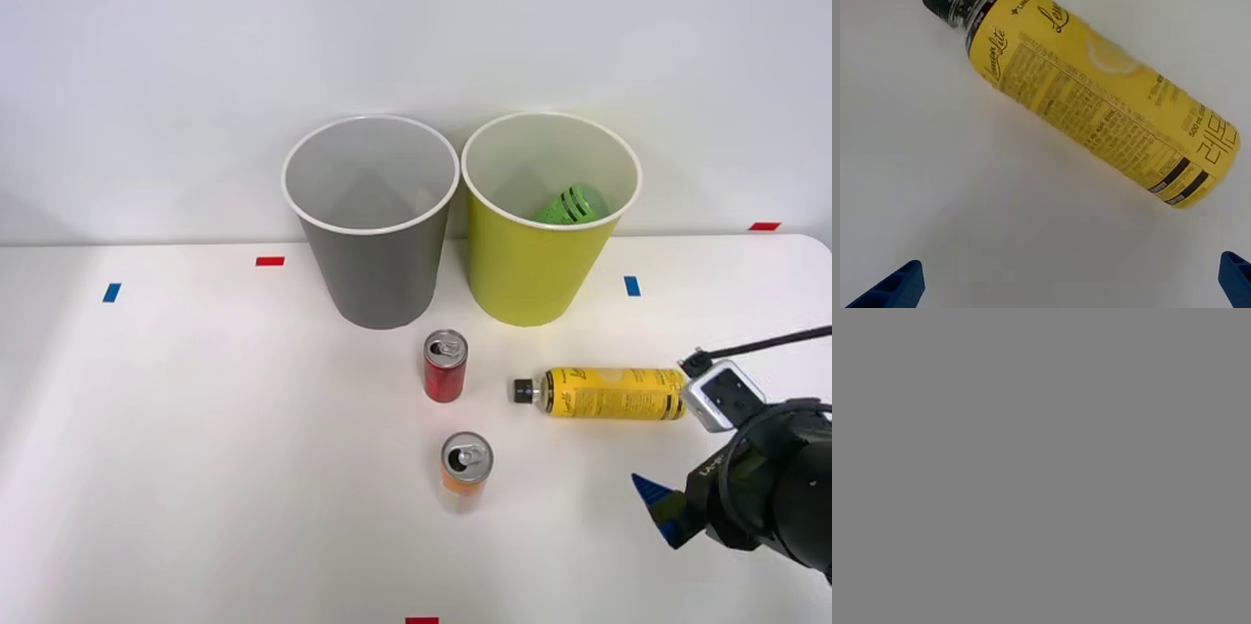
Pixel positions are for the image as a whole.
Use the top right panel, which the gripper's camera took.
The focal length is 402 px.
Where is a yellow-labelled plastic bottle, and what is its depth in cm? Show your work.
Pixel: (1097, 93)
Edges: (1046, 121), (1103, 37)
Size in pixels = √((1103 − 1046)² + (121 − 37)²) = 102 px
Physical size ≈ 5.9 cm
Depth = focal length × physical size / size in pixels = 402 × 5.9 / 102 = 23.3 cm
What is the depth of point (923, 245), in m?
0.244
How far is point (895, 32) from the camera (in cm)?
26.6
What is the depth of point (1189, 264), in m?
0.278
